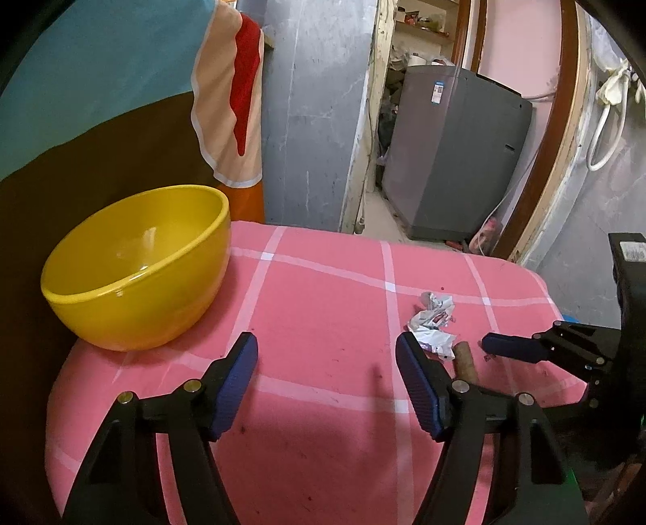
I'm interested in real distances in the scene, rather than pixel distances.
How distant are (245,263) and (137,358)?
10.9 cm

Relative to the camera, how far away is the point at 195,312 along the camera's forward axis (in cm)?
12.4

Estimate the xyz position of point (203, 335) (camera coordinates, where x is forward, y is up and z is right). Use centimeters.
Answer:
(13.6, -3.9, -7.4)

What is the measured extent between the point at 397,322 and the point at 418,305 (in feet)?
0.09

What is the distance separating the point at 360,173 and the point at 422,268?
0.41 meters

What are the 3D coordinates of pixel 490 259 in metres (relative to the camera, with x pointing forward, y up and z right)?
(0.254, 0.015, 0.204)

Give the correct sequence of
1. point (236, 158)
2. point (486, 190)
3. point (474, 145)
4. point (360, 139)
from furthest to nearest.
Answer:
point (486, 190), point (474, 145), point (360, 139), point (236, 158)

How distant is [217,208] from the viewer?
0.492 ft

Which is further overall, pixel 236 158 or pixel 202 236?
pixel 236 158

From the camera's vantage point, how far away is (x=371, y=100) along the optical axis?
43.9 centimetres

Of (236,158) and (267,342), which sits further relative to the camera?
(236,158)

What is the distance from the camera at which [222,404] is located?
6.8cm

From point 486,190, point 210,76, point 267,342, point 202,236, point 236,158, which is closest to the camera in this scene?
point 202,236

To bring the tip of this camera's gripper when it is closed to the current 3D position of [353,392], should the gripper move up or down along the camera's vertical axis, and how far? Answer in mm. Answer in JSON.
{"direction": "down", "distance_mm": 36}

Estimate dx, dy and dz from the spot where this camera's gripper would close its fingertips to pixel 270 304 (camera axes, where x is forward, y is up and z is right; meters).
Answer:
(0.034, 0.013, -0.036)

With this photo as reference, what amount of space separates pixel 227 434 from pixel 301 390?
49 mm

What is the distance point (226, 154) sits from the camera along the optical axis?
29.8 cm

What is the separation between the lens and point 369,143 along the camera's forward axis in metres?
0.52

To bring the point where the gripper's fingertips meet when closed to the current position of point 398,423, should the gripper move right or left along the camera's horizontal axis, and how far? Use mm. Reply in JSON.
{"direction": "right", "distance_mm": 44}

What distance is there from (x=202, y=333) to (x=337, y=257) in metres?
0.13

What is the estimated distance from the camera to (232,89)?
0.24 metres

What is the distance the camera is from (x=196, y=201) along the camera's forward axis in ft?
0.54

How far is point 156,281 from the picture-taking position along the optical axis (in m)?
0.08

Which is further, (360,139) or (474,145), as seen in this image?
(474,145)

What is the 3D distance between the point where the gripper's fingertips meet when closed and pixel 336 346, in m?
0.03

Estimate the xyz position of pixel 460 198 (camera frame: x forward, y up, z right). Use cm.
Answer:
(97.0, 33.3, 62.0)

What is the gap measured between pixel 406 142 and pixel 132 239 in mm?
1227
